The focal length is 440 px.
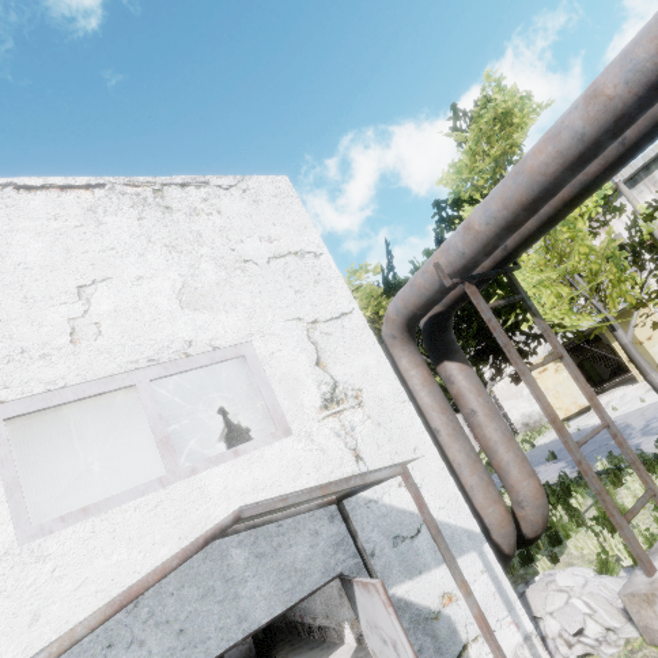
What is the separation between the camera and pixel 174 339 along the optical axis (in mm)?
5237

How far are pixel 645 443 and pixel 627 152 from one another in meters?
11.4

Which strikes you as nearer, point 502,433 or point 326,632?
point 502,433

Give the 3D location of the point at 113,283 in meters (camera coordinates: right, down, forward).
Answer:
(-2.52, -0.53, 5.29)

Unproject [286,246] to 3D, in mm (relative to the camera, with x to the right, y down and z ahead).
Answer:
(-632, -1237, 6701)

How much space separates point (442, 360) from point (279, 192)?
4.01 meters

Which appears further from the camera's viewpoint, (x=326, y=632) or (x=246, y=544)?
(x=326, y=632)

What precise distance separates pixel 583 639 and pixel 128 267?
7.25 m

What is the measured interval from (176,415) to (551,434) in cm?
2206

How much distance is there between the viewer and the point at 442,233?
12327 millimetres

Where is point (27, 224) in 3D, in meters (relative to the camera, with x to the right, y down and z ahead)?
(-3.45, -1.19, 5.25)

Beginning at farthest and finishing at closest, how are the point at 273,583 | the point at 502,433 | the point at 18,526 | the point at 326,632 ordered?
the point at 326,632 → the point at 502,433 → the point at 273,583 → the point at 18,526

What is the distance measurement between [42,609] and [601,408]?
21.8ft

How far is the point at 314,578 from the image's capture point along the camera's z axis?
449cm

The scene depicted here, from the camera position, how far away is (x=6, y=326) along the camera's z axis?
15.1 ft

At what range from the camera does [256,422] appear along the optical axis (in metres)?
10.6

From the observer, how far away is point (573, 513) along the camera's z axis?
9.29 m

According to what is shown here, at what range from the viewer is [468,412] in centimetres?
740

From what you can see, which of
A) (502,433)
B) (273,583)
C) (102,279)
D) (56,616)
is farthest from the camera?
(502,433)

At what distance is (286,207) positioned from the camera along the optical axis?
23.4 feet

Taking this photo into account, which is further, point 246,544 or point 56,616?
point 246,544

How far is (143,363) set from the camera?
195 inches

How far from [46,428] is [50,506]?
26.0 feet
